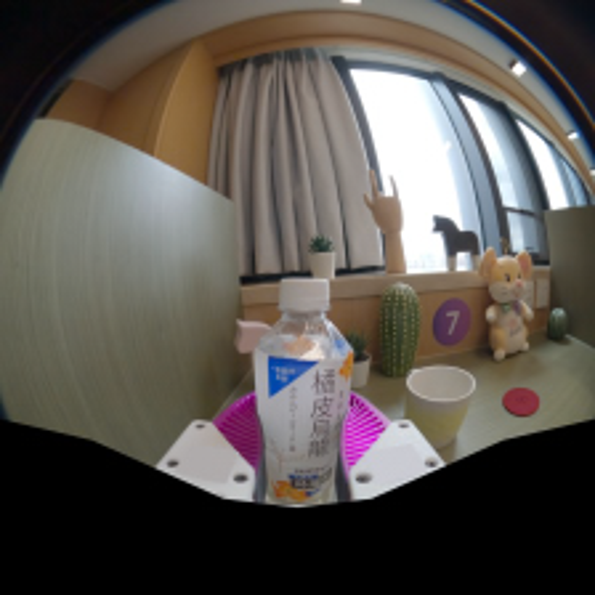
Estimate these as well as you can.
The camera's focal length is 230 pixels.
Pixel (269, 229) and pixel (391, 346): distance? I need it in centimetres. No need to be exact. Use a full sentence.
The distance of pixel (269, 229) from pixel (391, 346) is about 52 cm.
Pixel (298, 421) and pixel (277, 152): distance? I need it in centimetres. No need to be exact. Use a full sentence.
The distance of pixel (298, 421) from pixel (277, 152) is about 87 cm.
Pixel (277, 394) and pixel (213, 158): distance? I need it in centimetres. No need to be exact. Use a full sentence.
The distance of pixel (277, 394) from pixel (213, 158) is about 104 cm.
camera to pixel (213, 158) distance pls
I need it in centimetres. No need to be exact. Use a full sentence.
The distance from the camera to pixel (213, 158) is 83 cm.
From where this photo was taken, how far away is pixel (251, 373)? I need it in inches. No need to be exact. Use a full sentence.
The distance between the lens and pixel (251, 373) is 21 in.
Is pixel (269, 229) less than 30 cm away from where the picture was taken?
No.
